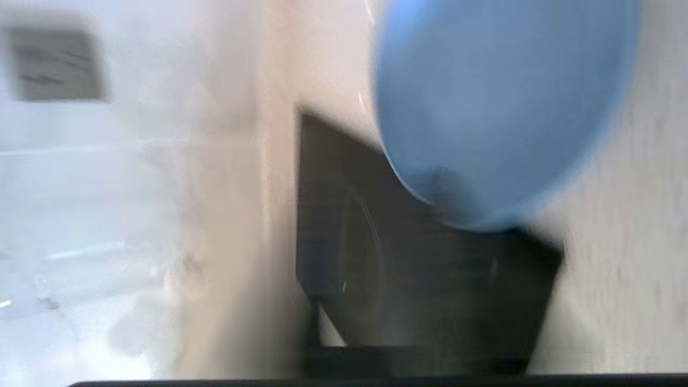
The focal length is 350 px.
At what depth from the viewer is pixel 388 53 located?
0.297 meters

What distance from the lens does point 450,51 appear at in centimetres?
26.5

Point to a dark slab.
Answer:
(403, 280)

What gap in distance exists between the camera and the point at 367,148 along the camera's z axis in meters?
0.398

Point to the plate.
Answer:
(500, 107)
